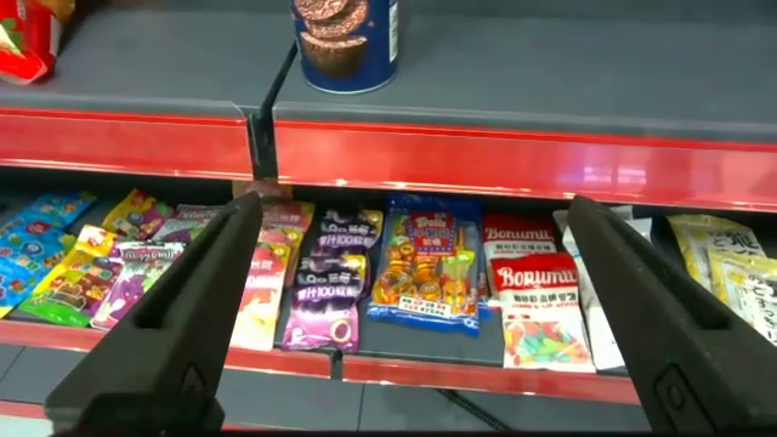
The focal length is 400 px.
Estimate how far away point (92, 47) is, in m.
0.306
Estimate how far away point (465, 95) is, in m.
0.252
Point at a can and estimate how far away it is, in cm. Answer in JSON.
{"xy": [346, 29], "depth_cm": 22.7}
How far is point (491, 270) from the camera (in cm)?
61.2
